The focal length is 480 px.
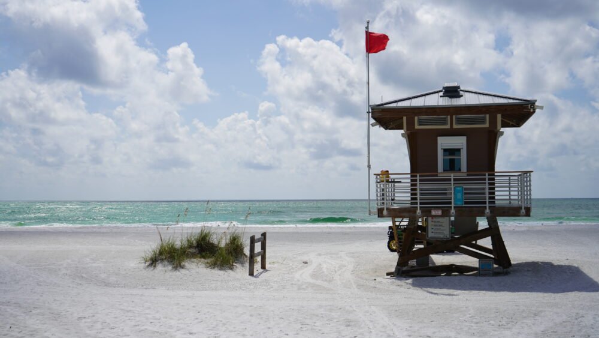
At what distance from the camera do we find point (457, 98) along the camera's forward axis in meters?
15.5

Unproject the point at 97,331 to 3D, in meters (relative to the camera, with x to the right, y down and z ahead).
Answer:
(-3.59, 2.89, 8.48)

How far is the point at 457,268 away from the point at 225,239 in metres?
8.04

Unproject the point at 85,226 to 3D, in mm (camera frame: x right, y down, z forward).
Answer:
(-19861, 5333, 44219)

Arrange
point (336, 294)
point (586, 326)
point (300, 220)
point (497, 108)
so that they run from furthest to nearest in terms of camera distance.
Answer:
1. point (300, 220)
2. point (497, 108)
3. point (336, 294)
4. point (586, 326)

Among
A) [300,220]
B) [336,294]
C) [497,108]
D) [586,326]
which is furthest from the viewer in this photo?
[300,220]

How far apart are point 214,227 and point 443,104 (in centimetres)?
3102

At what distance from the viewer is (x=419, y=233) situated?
15.8 metres

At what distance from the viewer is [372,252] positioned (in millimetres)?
22141

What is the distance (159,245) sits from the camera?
1636cm

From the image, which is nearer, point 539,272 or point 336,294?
point 336,294

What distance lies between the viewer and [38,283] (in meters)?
13.4

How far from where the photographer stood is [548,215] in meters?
68.6

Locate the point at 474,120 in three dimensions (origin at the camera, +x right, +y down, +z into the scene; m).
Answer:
(5.63, -1.56, 15.36)

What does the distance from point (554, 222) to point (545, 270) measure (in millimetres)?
38089

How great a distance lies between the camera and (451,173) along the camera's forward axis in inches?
562

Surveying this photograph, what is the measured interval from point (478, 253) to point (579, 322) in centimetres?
651

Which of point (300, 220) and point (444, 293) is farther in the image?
point (300, 220)

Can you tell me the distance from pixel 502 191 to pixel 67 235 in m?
28.9

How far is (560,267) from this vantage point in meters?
15.5

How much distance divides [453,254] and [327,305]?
1158 cm

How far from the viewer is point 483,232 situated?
1524 centimetres
